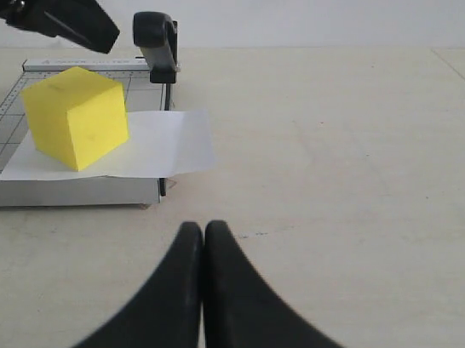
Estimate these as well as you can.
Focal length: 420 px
Width across the yellow cube, please.
Somewhere near 9 cm.
Nearer to camera: the yellow cube, or the paper seen at x=169, y=144?
The yellow cube sits closer.
How far is the yellow cube seen at x=76, y=110 away from the paper seen at x=169, y=144?
Close to 10 cm.
